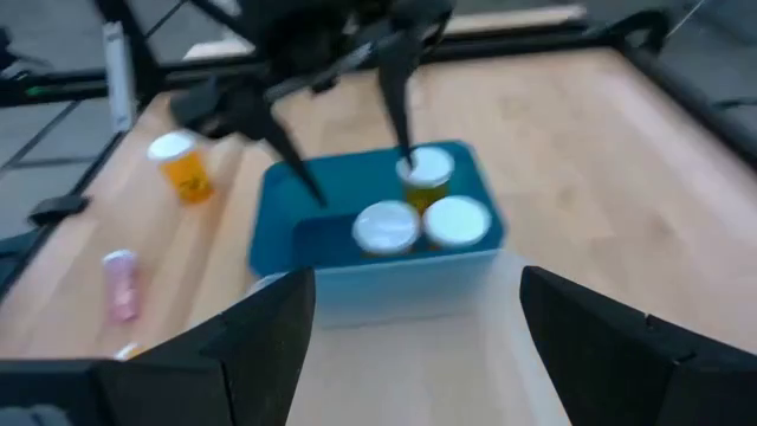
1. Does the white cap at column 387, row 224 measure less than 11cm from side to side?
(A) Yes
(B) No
A
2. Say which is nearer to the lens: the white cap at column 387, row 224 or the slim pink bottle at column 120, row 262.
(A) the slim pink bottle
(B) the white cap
B
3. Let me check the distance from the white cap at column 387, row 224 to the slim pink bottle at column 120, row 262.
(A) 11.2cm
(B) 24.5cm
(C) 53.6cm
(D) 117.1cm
B
